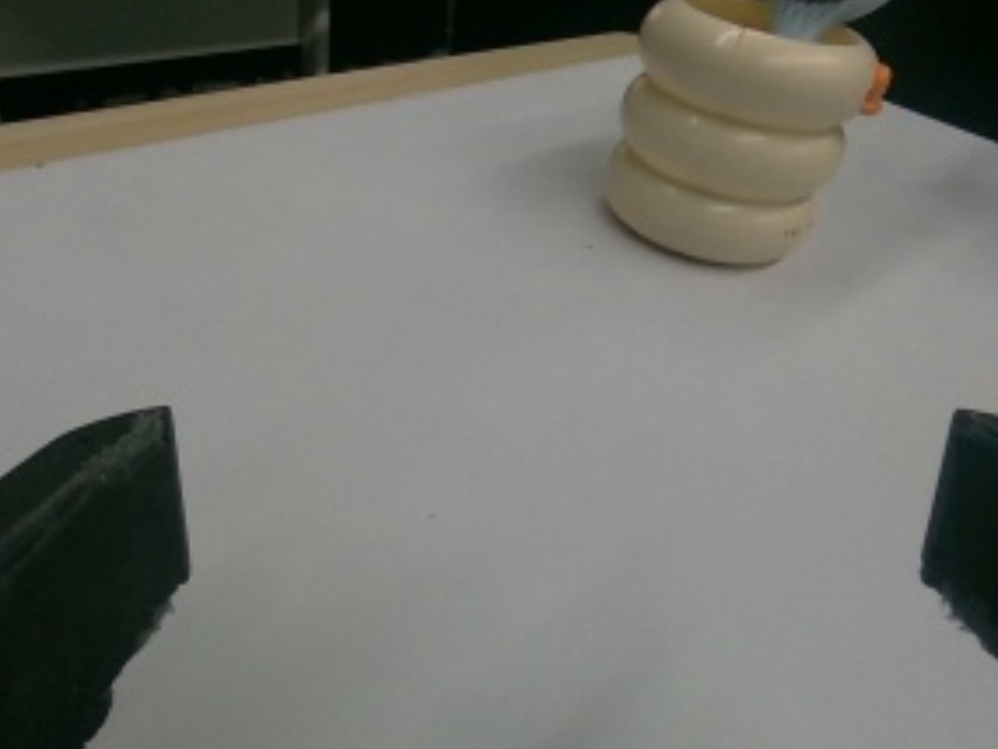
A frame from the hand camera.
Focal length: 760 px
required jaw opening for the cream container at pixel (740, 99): 9.7 centimeters
